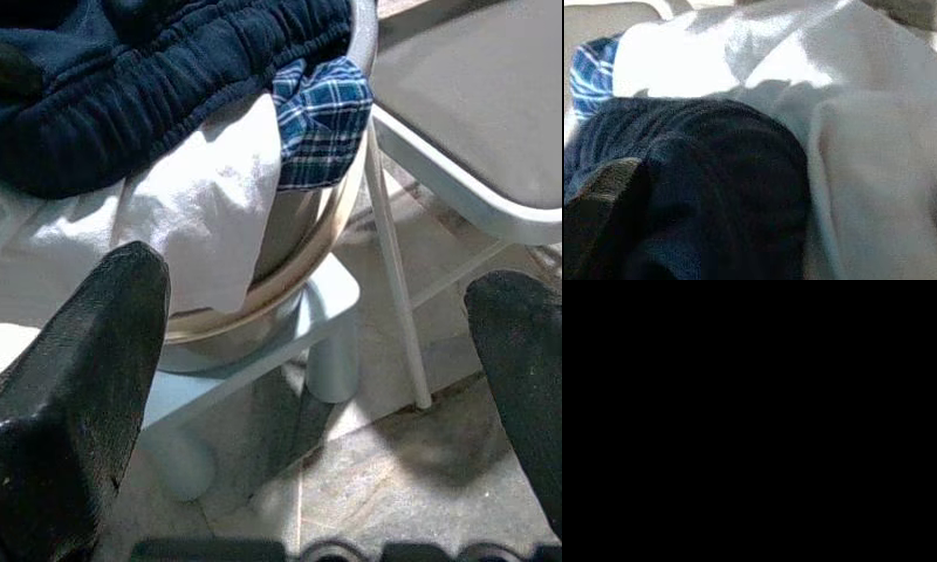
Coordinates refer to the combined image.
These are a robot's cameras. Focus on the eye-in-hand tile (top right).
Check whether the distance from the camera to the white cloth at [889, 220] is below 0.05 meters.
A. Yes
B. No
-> B
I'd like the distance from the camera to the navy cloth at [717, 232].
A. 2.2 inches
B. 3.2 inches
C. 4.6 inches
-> B
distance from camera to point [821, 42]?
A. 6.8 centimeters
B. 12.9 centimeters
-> B
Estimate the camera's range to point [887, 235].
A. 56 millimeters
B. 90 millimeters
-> B
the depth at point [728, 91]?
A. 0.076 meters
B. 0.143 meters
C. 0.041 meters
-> B
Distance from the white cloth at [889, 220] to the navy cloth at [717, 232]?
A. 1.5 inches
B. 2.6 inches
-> A
